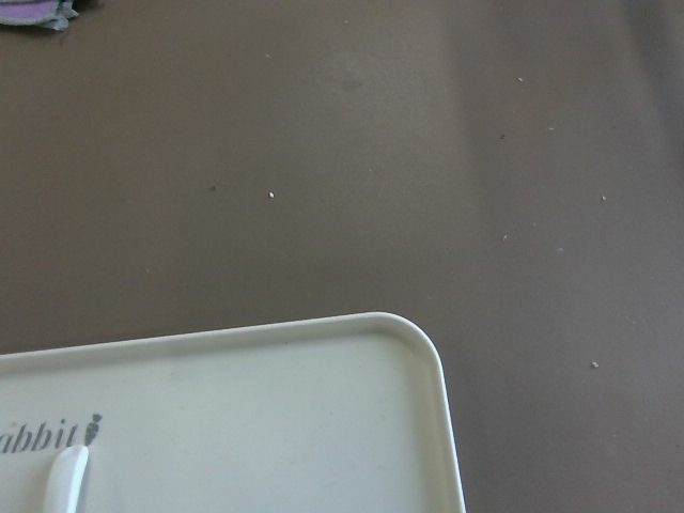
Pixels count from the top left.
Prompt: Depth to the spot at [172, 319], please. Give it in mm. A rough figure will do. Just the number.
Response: 292

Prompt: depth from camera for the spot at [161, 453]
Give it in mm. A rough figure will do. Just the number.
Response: 270

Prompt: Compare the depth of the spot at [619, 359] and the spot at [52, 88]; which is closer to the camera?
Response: spot at [619, 359]

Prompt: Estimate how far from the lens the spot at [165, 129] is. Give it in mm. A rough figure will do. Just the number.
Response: 327

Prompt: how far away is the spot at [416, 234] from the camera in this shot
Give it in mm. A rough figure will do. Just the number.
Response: 298

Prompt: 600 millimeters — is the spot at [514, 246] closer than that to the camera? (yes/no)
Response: Yes

